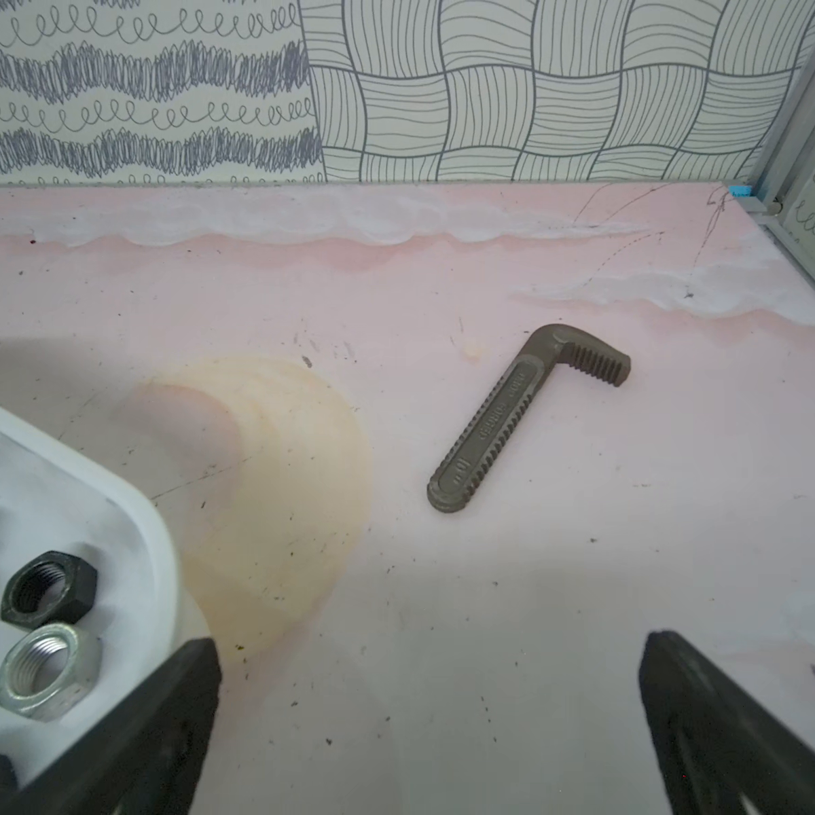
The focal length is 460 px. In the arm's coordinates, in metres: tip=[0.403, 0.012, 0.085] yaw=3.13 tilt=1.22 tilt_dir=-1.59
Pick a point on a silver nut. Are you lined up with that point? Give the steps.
Silver nut: at (49, 669)
Where the gripper would land if lowered vertically: (424, 730)
Gap right in the image ≈ -0.127 m
Gap up in the image ≈ 0.015 m
Image right, in the arm's axes = (cos(yaw), sin(yaw)) = (cos(3.13), sin(3.13)) = (-1.000, 0.012)
Image up, in the arm's axes = (-sin(yaw), cos(yaw)) = (-0.012, -1.000)
Move = gap right × image right + gap up × image up = -0.127 × (-1.000, 0.012) + 0.015 × (-0.012, -1.000) = (0.127, -0.017) m
Goal = tip + move = (0.403, 0.012) + (0.127, -0.017) = (0.530, -0.005) m
Length of the move = √(0.127² + (-0.017)²) = 0.128 m
Lined up (within 0.02 m)? 0.128 ≥ 0.02, so no
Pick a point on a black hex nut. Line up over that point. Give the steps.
Black hex nut: at (49, 592)
Where the gripper would land if lowered vertically: (424, 730)
Gap right in the image ≈ -0.139 m
Gap up in the image ≈ 0.038 m
Image right, in the arm's axes = (cos(yaw), sin(yaw)) = (cos(3.13), sin(3.13)) = (-1.000, 0.012)
Image up, in the arm's axes = (-sin(yaw), cos(yaw)) = (-0.012, -1.000)
Move = gap right × image right + gap up × image up = -0.139 × (-1.000, 0.012) + 0.038 × (-0.012, -1.000) = (0.139, -0.040) m
Goal = tip + move = (0.403, 0.012) + (0.139, -0.040) = (0.542, -0.028) m
Length of the move = √(0.139² + (-0.040)²) = 0.145 m
Lined up already (within 0.02 m)? 0.145 ≥ 0.02, so no
